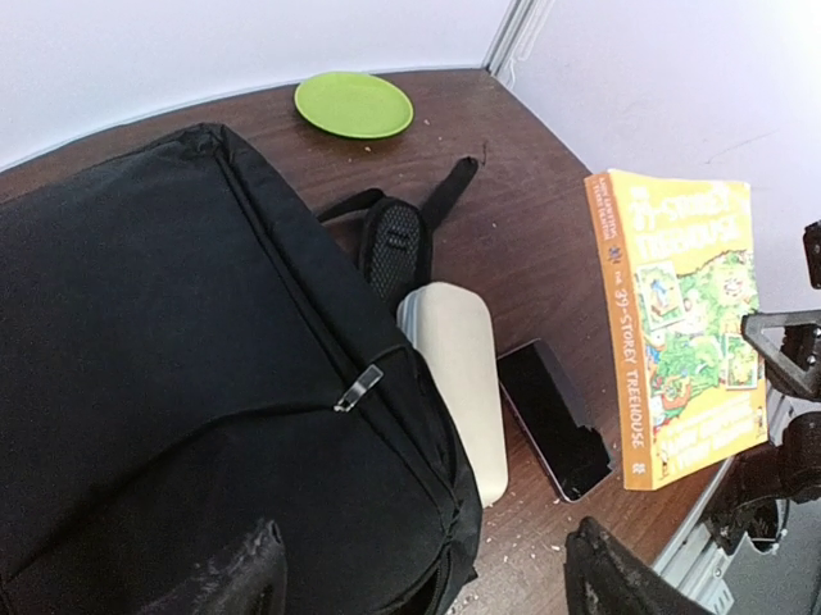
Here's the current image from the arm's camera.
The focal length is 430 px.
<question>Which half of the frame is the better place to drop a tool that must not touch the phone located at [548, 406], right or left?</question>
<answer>Left</answer>
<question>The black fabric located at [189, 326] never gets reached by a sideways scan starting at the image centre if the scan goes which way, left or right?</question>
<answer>Right</answer>
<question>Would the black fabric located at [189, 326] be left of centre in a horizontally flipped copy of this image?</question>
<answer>No</answer>
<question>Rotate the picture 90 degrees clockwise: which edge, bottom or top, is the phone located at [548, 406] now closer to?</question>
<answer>Bottom</answer>
